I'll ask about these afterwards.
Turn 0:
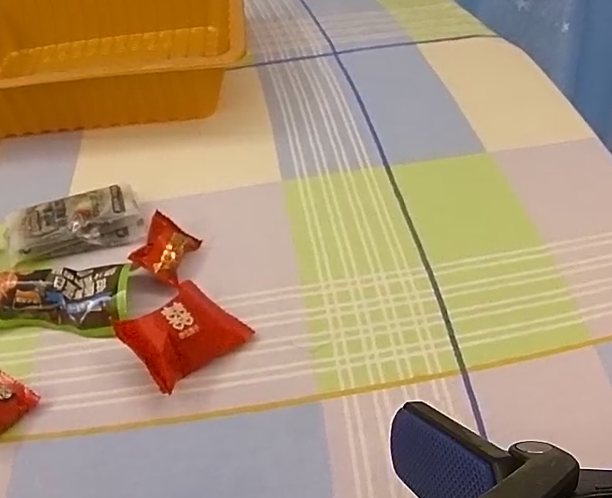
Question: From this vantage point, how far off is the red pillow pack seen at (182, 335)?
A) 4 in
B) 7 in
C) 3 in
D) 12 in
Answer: D) 12 in

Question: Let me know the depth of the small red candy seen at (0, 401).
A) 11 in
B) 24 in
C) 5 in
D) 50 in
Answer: A) 11 in

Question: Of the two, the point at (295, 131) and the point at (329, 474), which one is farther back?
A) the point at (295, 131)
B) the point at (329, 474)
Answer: A) the point at (295, 131)

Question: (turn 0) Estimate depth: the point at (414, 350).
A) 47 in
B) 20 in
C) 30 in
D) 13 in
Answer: D) 13 in

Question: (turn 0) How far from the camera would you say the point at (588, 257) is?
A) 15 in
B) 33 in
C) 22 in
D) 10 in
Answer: A) 15 in

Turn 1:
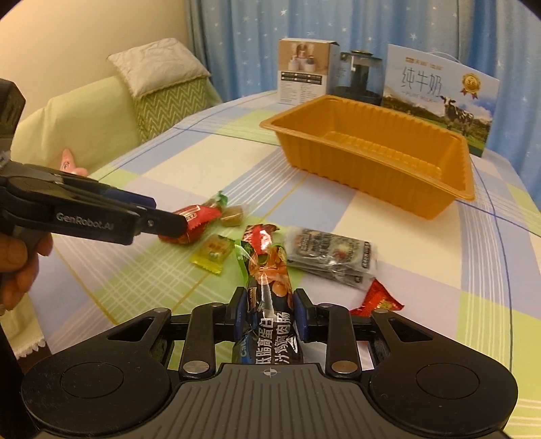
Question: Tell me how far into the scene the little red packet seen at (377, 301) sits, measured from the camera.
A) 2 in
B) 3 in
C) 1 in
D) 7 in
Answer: D) 7 in

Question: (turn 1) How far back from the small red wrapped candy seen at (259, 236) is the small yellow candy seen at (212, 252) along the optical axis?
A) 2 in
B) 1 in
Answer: A) 2 in

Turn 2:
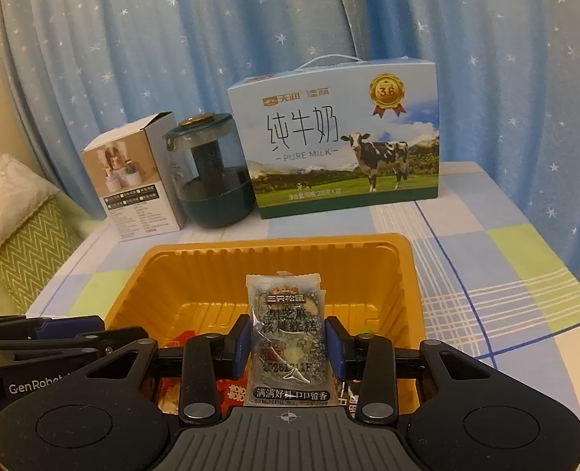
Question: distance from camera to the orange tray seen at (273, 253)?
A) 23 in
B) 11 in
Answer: B) 11 in

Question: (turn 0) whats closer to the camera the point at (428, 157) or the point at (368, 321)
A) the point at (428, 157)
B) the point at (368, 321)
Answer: B) the point at (368, 321)

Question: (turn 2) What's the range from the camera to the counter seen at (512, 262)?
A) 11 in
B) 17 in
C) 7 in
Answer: A) 11 in

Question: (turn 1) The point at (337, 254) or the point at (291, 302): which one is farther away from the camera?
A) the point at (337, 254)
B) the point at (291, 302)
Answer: A) the point at (337, 254)

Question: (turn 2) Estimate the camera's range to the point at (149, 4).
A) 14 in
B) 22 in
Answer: B) 22 in

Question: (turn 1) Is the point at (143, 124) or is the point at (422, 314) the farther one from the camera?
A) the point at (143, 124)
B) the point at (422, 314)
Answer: A) the point at (143, 124)

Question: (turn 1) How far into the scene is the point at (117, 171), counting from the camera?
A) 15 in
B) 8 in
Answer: A) 15 in

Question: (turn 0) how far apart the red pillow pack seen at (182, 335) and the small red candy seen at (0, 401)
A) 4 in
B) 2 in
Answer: A) 4 in

